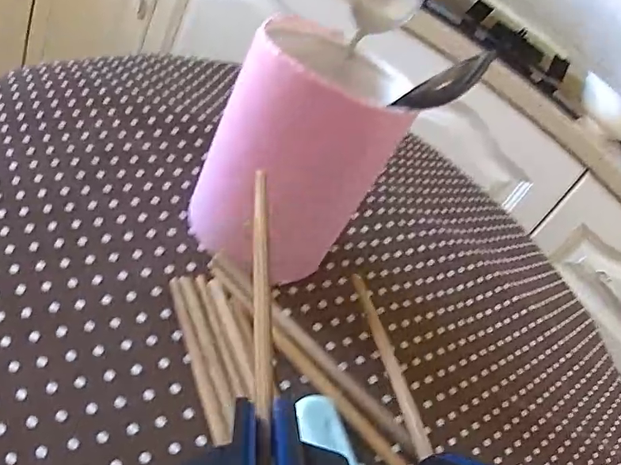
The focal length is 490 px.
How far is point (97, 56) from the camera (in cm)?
97.4
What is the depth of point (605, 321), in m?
0.695
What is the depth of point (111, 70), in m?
0.318
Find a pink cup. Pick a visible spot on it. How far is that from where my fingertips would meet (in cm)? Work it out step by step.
Where the fingertips would meet: pixel (257, 416), depth ≈ 13.1 cm
Pink cup: pixel (305, 116), depth ≈ 17.9 cm
Forward = object depth - fingertip depth = 17.9 - 13.1 = 4.8 cm
Right of the fingertips ≈ 1.8 cm
Down from the fingertips ≈ -10.2 cm
Straight-line distance = sqrt(forward^2 + right^2 + down^2) = sqrt(4.8^2 + 1.8^2 + (-10.2)^2) = 11.4 cm
